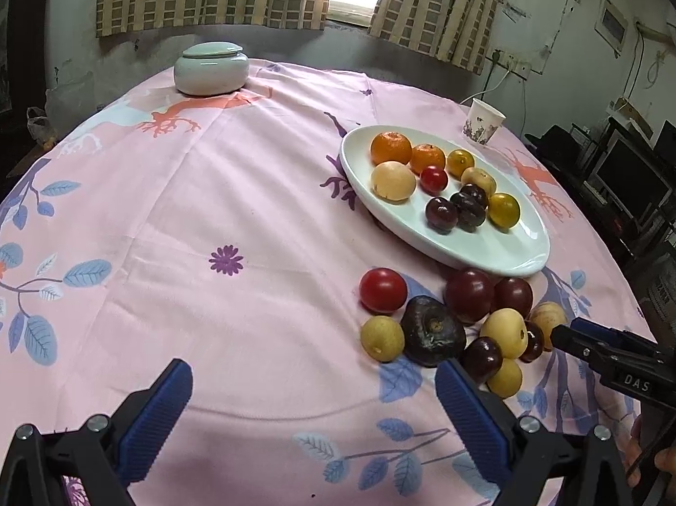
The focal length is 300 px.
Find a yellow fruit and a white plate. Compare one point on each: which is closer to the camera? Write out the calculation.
Yellow fruit: pixel (381, 334), depth: about 17.1 cm
White plate: pixel (520, 250), depth: about 27.3 cm
Comparison: 17.1 < 27.3
Answer: yellow fruit
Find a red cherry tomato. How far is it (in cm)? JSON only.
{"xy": [381, 287], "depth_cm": 19.1}
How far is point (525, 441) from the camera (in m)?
0.06
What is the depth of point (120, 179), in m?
0.25
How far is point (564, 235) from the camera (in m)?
0.33
